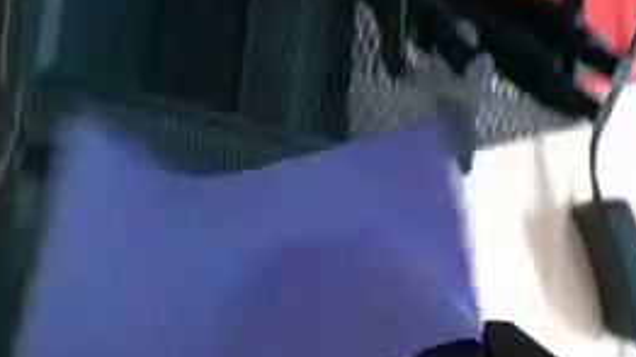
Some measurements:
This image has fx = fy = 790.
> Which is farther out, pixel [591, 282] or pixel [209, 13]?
Pixel [591, 282].
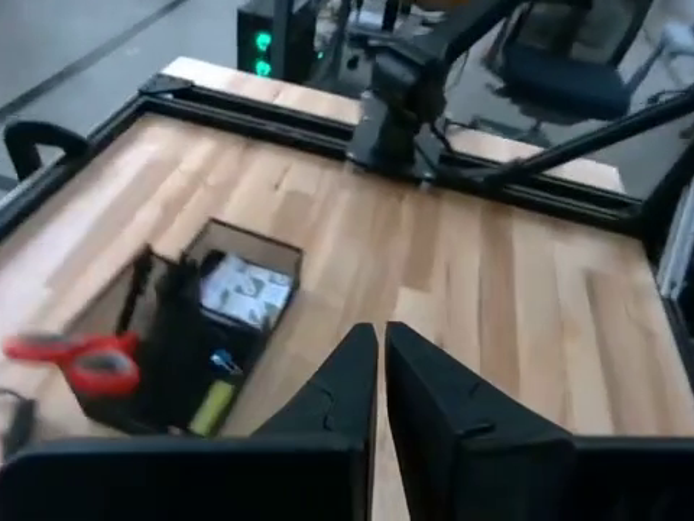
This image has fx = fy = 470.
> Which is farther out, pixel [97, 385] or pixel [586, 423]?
Pixel [586, 423].
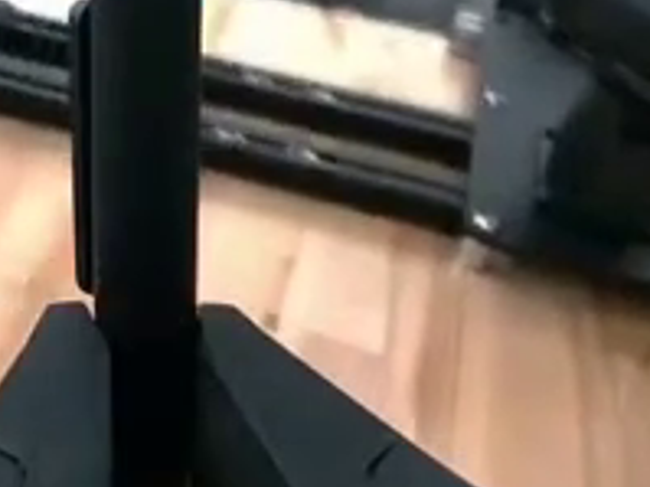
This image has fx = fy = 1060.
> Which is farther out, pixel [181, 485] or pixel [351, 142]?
Pixel [351, 142].
